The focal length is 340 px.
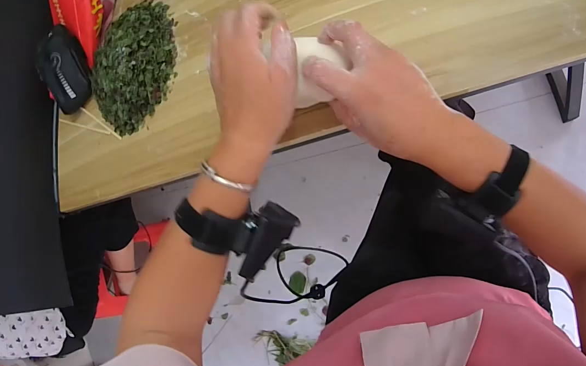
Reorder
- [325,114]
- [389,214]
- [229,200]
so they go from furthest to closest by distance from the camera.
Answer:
[389,214], [325,114], [229,200]

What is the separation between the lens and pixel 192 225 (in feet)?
0.924

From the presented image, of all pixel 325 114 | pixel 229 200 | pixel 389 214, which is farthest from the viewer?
pixel 389 214

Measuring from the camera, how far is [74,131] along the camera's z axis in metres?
0.514

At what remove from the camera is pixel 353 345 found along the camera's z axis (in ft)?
0.869

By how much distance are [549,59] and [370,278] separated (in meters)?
0.389

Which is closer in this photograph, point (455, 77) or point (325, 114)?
point (455, 77)

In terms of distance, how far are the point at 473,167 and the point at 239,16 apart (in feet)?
0.770

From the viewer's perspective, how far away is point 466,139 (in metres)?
0.252

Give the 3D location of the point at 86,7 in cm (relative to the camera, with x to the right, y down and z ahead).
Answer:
(-33.9, -26.7, 41.6)

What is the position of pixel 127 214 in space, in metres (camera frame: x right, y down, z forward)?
(-0.542, 0.114, 1.018)

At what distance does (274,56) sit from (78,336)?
0.989 meters

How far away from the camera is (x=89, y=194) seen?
1.589 ft

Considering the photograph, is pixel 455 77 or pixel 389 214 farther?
pixel 389 214

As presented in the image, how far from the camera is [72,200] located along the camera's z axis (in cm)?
50.4

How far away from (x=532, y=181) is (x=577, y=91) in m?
0.794

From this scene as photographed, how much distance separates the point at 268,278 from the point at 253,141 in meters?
0.914

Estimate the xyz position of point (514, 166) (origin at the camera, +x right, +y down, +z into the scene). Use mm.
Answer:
(186, -9, 243)

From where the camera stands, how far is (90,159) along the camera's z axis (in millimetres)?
485

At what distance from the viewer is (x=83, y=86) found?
18.82 inches

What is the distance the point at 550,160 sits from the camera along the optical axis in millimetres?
780

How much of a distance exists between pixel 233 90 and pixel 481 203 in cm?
23.2

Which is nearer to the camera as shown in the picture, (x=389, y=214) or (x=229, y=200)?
(x=229, y=200)
